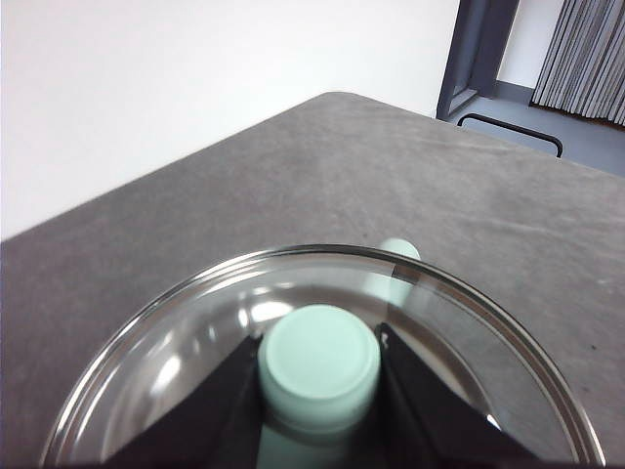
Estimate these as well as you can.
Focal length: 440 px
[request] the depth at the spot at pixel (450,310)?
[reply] 18.0 centimeters
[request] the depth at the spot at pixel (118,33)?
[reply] 47.8 centimeters
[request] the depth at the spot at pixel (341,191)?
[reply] 58.3 centimeters
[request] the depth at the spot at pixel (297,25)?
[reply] 71.1 centimeters
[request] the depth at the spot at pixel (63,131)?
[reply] 47.4 centimeters
